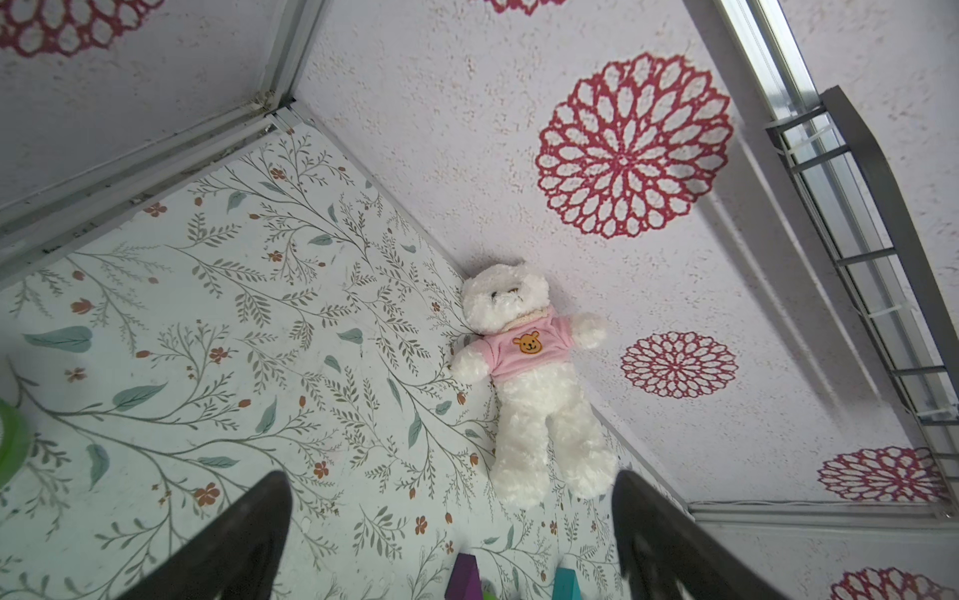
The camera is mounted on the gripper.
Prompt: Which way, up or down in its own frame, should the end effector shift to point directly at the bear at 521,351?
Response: You'd move down.

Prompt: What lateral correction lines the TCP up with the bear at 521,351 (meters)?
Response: For the bear at 521,351: 0.088 m right.

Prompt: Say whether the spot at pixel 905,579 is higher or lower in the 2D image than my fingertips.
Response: The spot at pixel 905,579 is lower in the 2D image.

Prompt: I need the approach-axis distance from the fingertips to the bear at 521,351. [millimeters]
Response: Around 315 mm forward.

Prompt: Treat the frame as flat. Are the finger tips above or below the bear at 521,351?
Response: The finger tips appear below the bear at 521,351 in the frame.

